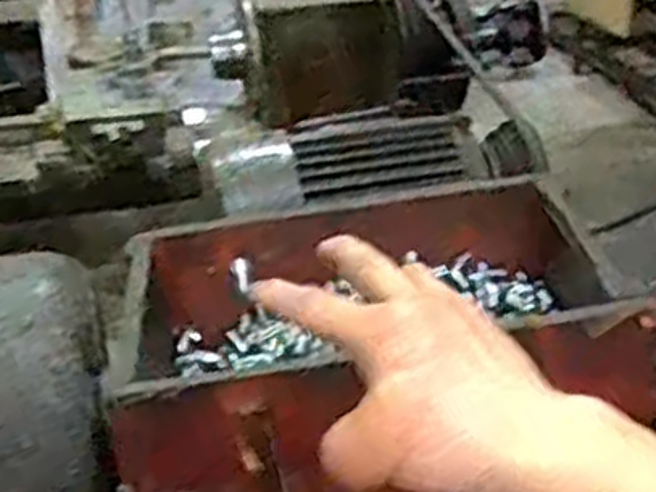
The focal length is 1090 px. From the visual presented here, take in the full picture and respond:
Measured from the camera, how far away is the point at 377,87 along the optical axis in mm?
1402

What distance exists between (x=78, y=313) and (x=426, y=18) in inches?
28.58

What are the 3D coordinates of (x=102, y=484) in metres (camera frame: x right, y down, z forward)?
(-0.151, 0.161, 0.743)

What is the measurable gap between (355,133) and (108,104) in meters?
0.380

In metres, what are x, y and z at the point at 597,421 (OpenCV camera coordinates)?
(0.098, 0.064, 0.389)

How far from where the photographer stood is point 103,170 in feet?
4.247

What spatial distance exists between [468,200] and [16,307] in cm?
37.4

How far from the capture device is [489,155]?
114.2 cm

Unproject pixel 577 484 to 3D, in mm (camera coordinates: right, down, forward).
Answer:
(88, 84, 375)

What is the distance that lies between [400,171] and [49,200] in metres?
0.513

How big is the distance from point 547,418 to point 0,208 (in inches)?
43.94

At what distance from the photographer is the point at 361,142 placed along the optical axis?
111.9cm

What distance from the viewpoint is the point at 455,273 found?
0.879 metres

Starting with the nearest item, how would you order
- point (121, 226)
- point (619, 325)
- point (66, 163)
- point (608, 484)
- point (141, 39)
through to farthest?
1. point (608, 484)
2. point (619, 325)
3. point (66, 163)
4. point (121, 226)
5. point (141, 39)

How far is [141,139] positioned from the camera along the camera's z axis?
128.2 cm

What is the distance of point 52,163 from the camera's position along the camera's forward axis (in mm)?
1356

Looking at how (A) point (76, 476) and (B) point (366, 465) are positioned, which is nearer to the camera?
(B) point (366, 465)

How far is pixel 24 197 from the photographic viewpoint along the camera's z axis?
138.7 cm

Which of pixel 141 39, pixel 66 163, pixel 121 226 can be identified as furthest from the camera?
pixel 141 39

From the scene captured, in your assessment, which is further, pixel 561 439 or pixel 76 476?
pixel 76 476

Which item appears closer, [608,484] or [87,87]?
[608,484]

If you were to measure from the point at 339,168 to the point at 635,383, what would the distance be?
476mm

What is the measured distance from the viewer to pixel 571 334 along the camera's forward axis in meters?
0.685
